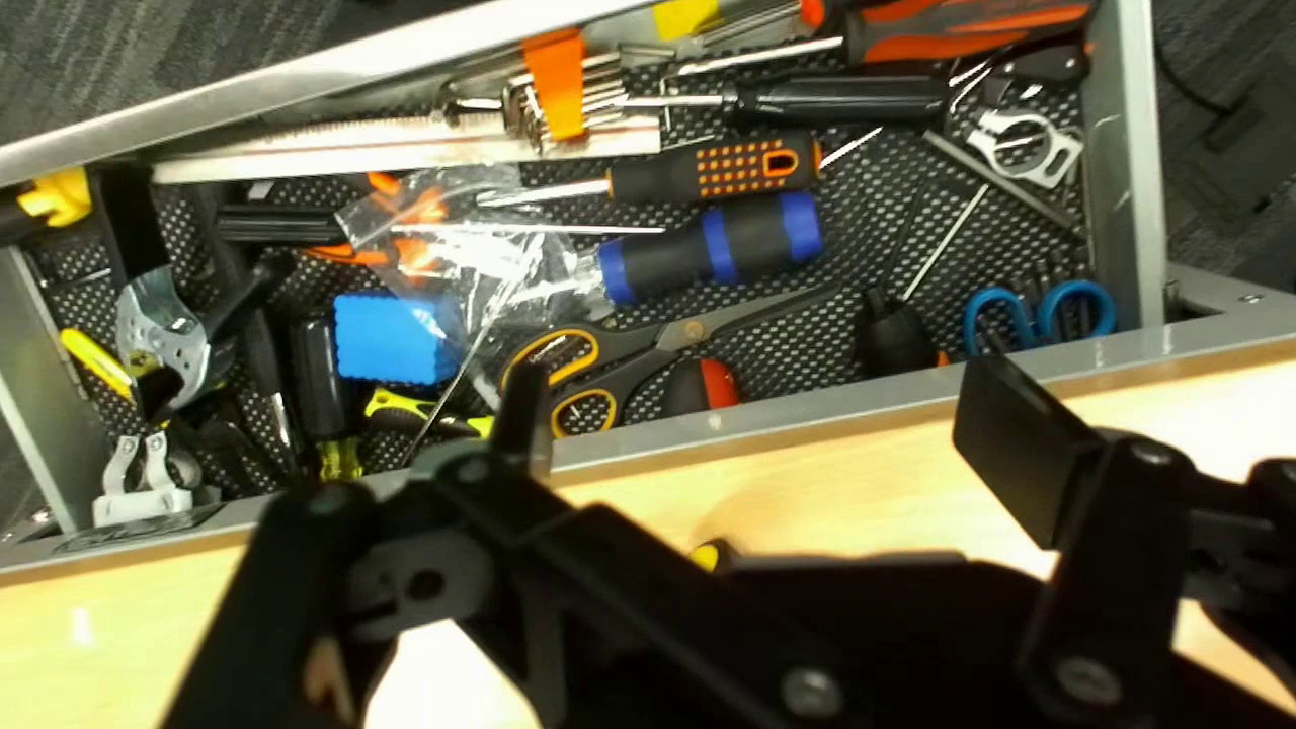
Looking at the picture, what's the actual width of the blue block at (x=395, y=336)? Reply in plain English.
Close to 4.6 cm.

Determine the length of the blue block at (x=395, y=336). Reply in plain English.
That's around 7.0 cm.

What's the camera's distance to the blue block at (x=395, y=336)? Reply in plain English.
Roughly 39.1 cm.

